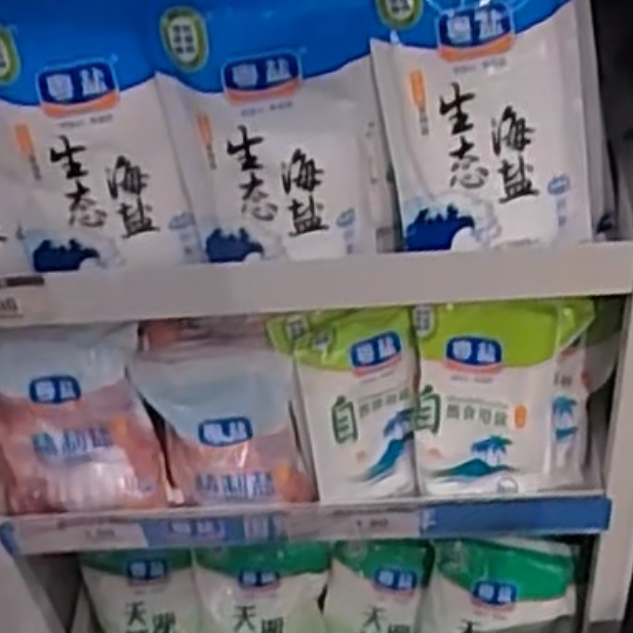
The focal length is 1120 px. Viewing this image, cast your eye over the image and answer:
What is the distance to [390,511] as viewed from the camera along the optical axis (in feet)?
2.663

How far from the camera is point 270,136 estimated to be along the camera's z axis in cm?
61.5

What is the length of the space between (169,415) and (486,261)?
10.76 inches

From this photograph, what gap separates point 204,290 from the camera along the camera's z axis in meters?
0.677

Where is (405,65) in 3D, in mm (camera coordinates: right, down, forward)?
(49, -137, 628)

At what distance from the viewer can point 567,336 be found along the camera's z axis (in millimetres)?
756

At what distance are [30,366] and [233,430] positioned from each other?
151 millimetres

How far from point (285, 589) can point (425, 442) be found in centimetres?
26.8

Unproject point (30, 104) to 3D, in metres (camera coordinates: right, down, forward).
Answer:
(-0.155, -0.114, 0.625)

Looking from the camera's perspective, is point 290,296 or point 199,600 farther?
point 199,600

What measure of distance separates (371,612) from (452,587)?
0.087 meters

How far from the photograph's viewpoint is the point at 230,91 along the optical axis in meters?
0.603

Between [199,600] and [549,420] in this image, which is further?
[199,600]

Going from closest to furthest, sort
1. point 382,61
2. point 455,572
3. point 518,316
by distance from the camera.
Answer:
point 382,61 → point 518,316 → point 455,572

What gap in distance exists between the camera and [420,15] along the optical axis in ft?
2.082

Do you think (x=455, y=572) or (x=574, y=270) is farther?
(x=455, y=572)

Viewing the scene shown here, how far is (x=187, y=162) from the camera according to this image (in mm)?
634

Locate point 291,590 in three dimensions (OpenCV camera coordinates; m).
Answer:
(-0.023, 0.247, 0.988)

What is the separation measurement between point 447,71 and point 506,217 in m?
0.090

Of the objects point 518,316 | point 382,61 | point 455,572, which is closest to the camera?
point 382,61

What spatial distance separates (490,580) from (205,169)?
18.42 inches

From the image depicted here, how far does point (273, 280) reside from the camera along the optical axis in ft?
2.193

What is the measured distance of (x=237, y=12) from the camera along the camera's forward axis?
598mm
